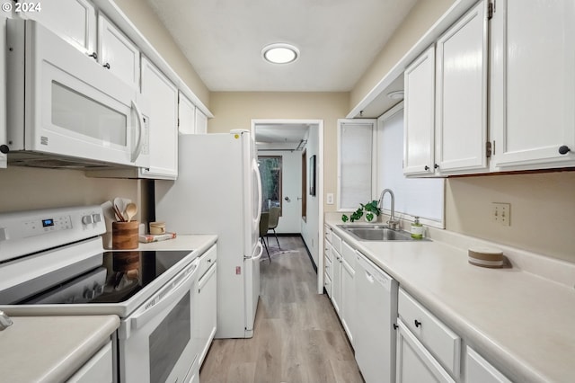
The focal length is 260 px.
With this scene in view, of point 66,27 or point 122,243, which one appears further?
point 122,243

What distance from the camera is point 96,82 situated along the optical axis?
1.02 metres

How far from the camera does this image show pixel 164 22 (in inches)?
74.2

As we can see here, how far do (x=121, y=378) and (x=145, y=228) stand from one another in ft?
5.10

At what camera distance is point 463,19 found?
4.03ft

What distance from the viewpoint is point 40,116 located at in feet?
2.58

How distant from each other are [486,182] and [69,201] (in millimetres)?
2211

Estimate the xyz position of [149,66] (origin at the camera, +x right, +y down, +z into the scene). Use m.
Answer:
(-0.90, -0.82, 1.73)

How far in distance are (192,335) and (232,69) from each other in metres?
2.33

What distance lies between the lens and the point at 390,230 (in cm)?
245

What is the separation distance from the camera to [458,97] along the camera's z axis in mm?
1266

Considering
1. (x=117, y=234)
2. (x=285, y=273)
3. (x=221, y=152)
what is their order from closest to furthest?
1. (x=117, y=234)
2. (x=221, y=152)
3. (x=285, y=273)

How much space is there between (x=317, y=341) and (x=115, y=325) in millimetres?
1803

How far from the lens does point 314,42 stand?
216 cm

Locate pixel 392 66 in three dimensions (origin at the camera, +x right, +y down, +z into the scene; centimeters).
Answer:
(80, -95, 201)

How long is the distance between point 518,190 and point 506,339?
852mm

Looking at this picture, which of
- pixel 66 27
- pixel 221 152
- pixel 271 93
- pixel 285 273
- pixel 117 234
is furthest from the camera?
pixel 285 273

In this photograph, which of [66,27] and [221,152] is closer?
[66,27]

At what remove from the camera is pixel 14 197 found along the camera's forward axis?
43.2 inches

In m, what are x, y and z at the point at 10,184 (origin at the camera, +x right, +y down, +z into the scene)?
(-1.14, -0.03, 1.08)

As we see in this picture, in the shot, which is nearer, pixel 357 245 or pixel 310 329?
pixel 357 245

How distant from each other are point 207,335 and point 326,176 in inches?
82.1

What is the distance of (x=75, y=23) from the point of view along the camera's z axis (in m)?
1.08
